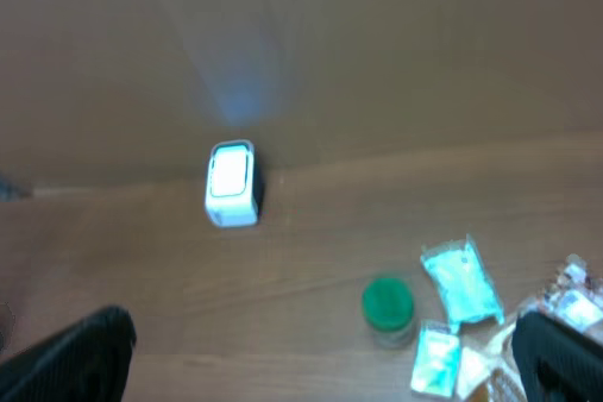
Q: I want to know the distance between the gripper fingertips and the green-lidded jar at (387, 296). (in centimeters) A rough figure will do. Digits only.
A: 41
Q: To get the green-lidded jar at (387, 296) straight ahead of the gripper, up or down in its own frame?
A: down
